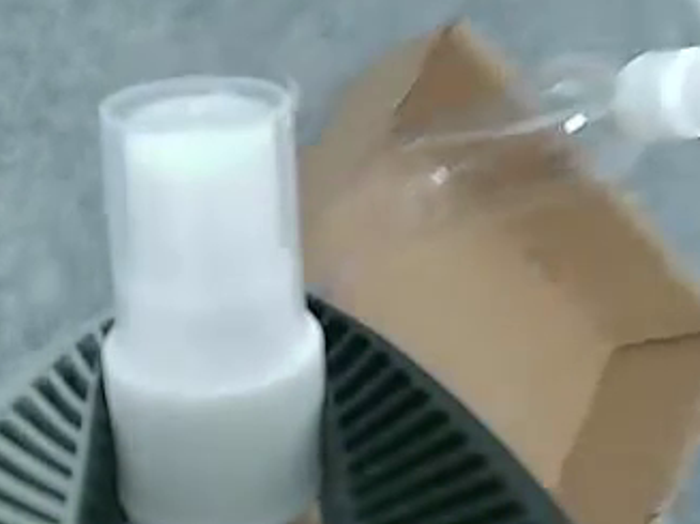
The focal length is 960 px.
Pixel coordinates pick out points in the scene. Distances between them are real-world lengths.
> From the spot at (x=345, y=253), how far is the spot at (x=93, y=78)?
10.3 cm
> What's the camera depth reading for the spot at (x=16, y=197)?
25.1 cm
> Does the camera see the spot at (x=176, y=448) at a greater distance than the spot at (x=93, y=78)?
no
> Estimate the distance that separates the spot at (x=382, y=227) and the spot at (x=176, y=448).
22.9 cm
